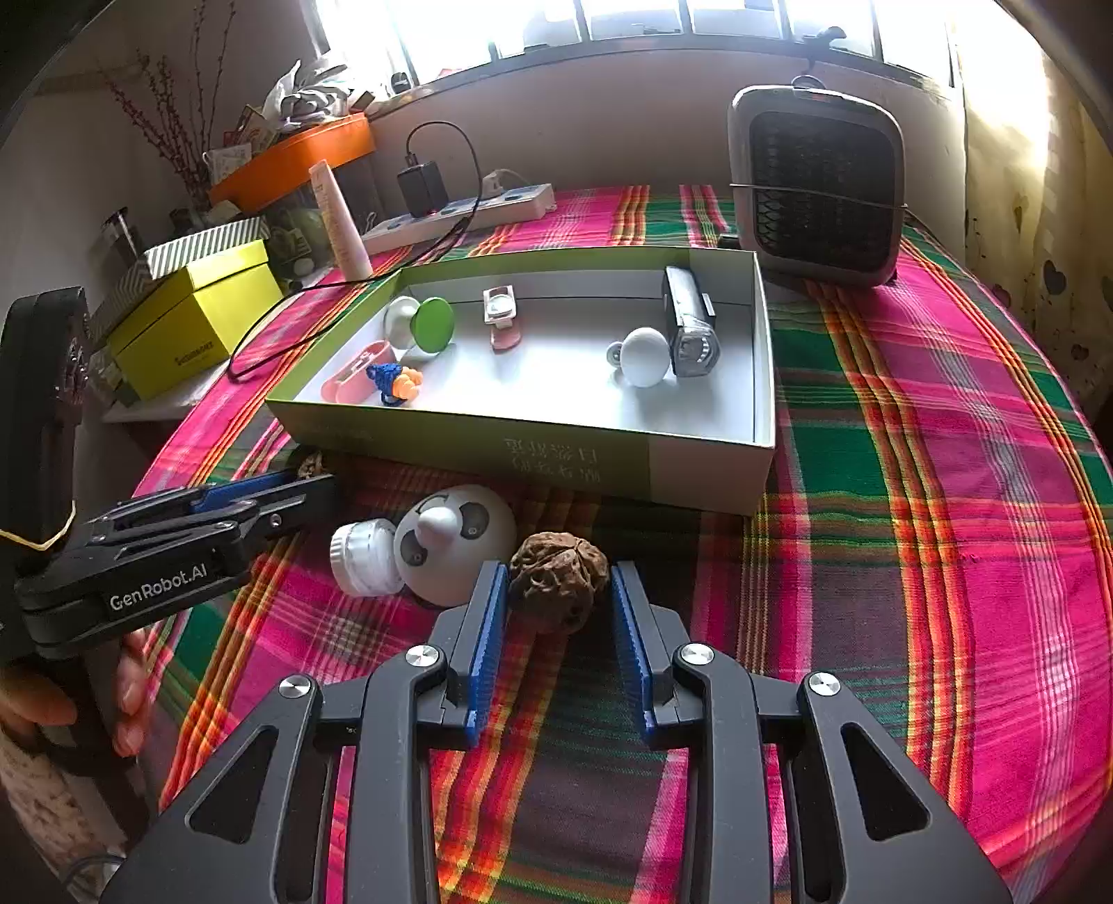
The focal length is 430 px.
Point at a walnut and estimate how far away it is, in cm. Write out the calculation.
Location: (558, 572)
Endpoints: (530, 622), (578, 537)
Size in pixels = sqrt((578 - 530)**2 + (622 - 537)**2) = 98 px
Actual size ~ 2.7 cm
Depth = focal length * actual size / size in pixels = 430 * 2.7 / 98 = 11.8 cm
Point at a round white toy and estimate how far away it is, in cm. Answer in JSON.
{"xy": [438, 551], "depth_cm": 13.3}
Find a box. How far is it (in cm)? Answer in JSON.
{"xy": [554, 390], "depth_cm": 20.0}
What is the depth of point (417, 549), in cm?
13.6
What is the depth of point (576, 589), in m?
0.108
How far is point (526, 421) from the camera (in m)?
0.137
